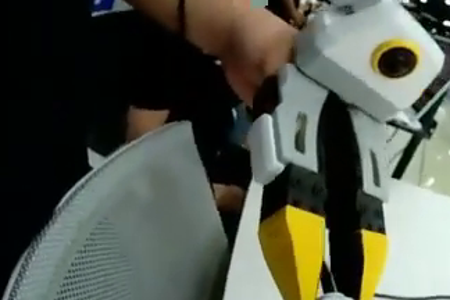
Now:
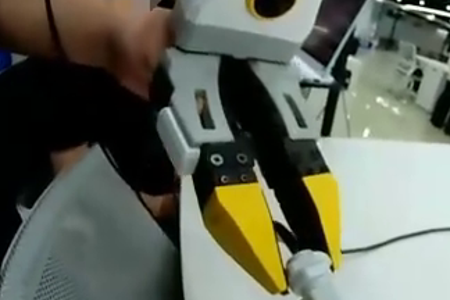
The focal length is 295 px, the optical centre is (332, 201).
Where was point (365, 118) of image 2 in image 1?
[434, 168]
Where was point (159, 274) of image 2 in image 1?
[205, 260]
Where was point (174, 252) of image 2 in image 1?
[225, 244]
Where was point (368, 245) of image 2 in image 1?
[410, 296]
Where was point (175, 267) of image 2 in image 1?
[222, 258]
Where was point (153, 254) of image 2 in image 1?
[205, 240]
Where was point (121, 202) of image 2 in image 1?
[191, 182]
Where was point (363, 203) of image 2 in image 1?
[415, 253]
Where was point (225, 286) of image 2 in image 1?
[265, 292]
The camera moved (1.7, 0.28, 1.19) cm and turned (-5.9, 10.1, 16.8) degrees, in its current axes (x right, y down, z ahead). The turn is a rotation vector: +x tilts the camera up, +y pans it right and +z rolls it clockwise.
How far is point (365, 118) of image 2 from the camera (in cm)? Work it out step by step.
Same point in image 1: (434, 168)
Lens distortion: too large to triangulate
Depth ≈ 328.9 cm
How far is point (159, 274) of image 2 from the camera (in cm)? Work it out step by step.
Same point in image 1: (205, 260)
Lens distortion: too large to triangulate
Depth ≈ 31.0 cm
